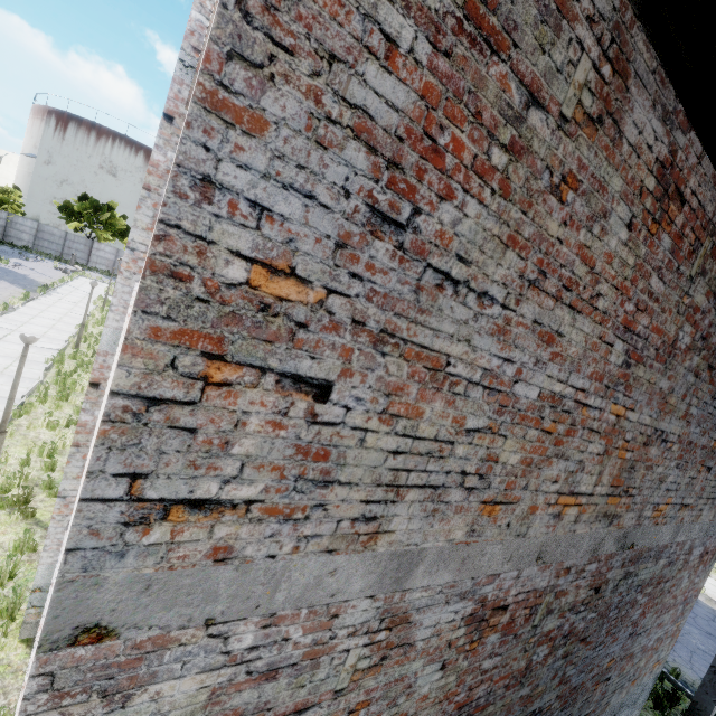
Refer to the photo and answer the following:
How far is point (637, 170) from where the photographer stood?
2.28m

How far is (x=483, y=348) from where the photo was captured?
2.01 meters

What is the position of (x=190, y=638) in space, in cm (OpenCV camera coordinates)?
(-73, 123, 157)

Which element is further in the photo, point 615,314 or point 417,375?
point 615,314

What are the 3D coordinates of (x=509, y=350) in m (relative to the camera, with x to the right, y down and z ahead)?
(0.90, -0.04, 2.13)

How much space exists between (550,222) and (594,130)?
55cm

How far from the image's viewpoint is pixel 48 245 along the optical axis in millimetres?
47000

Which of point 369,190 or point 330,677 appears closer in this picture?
point 369,190

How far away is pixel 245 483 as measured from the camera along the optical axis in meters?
1.50

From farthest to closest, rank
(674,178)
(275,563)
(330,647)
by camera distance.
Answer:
(674,178)
(330,647)
(275,563)

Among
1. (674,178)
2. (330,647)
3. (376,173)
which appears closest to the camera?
(376,173)

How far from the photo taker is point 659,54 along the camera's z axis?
2078 mm

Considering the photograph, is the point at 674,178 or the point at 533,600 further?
the point at 533,600

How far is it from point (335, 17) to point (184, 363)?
1.28m

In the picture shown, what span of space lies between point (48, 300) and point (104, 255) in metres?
31.5

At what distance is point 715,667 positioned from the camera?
738cm

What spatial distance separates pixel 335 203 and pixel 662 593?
25.7ft

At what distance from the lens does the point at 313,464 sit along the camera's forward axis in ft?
5.41

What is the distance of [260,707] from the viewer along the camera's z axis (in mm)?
1901

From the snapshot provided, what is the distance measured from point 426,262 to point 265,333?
2.66 ft

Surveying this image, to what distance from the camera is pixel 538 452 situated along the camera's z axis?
2.61m

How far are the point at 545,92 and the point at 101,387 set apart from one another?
556cm

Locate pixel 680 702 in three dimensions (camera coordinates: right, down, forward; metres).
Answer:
(7.57, 8.07, 8.40)
